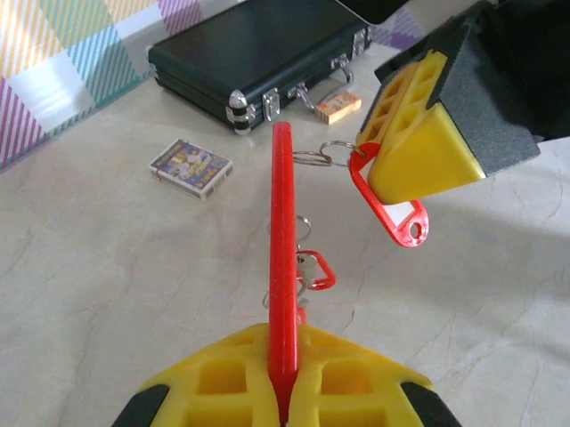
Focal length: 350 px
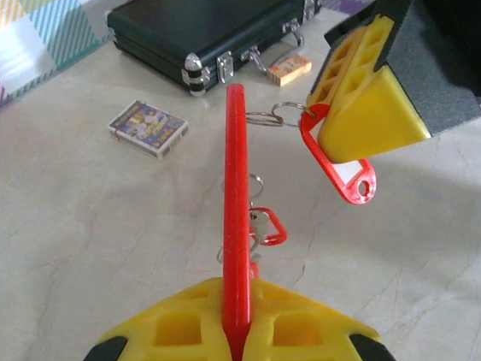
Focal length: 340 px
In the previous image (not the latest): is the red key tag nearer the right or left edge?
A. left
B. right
B.
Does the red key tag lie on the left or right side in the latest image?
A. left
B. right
B.
